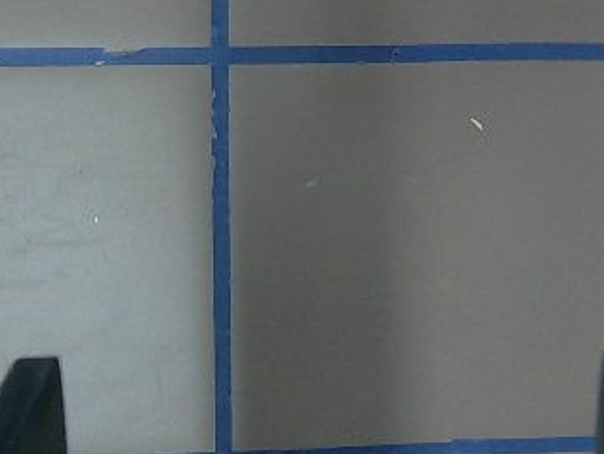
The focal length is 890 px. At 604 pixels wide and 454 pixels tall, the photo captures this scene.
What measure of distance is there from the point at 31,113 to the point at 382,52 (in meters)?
0.200

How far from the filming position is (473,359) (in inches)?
21.50

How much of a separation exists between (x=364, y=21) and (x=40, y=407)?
40.0 cm

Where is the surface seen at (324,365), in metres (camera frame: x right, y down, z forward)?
(0.013, 0.081, 0.536)

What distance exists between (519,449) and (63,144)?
32.8 cm

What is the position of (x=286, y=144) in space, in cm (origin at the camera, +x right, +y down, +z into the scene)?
(-0.9, -4.7, 50.6)

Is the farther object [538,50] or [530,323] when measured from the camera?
[530,323]

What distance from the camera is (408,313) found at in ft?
1.757

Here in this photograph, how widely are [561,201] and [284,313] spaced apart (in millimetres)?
175

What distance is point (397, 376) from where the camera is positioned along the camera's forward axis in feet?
1.781

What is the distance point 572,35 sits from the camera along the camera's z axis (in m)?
0.512

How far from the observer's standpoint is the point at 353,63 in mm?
501

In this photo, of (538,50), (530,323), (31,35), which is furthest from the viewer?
(530,323)

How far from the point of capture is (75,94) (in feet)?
1.599

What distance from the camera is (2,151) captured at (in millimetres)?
489

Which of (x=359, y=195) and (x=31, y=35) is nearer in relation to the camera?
(x=31, y=35)

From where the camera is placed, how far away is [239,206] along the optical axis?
511 mm

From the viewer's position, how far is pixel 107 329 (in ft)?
1.697

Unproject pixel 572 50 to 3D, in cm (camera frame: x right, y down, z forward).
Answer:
(15.6, -10.2, 51.4)

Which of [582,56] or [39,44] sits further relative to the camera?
[582,56]

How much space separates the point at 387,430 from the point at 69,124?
0.260 metres

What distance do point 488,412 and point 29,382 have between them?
0.457 metres

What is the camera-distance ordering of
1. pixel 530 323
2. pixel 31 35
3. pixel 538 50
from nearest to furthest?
pixel 31 35, pixel 538 50, pixel 530 323
